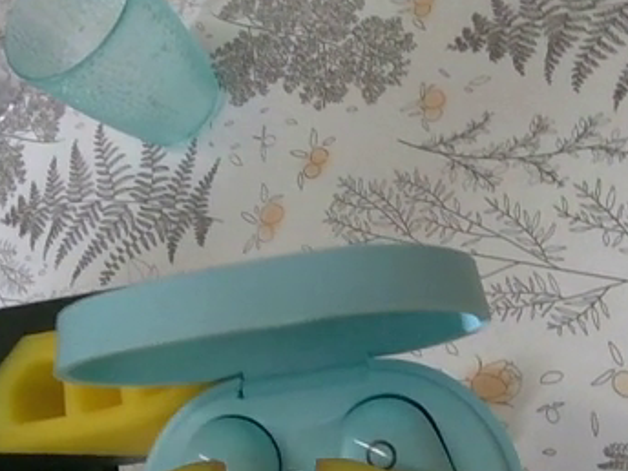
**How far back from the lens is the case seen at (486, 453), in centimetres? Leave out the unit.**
10

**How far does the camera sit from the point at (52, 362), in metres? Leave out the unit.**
0.12

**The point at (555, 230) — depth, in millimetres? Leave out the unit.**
298

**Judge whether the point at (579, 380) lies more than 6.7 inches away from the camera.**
yes

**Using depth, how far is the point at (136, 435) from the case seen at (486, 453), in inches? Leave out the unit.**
2

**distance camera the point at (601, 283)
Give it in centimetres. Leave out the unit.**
28

